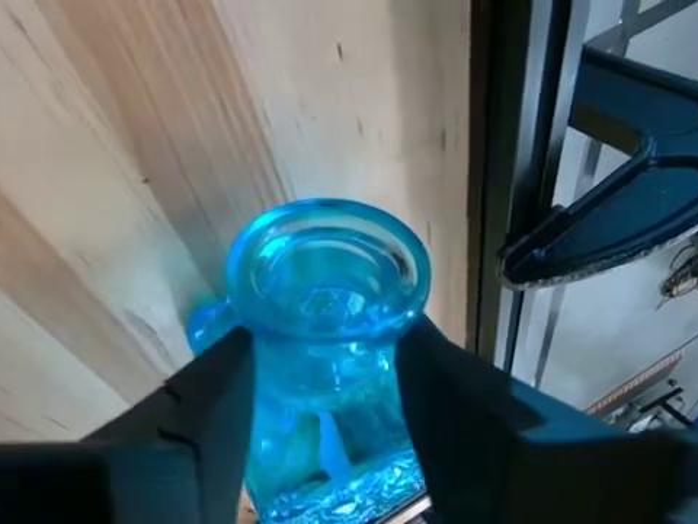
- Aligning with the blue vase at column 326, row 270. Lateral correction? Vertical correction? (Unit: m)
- 0.001m to the left, 0.018m up
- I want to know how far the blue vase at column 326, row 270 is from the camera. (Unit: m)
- 0.102m
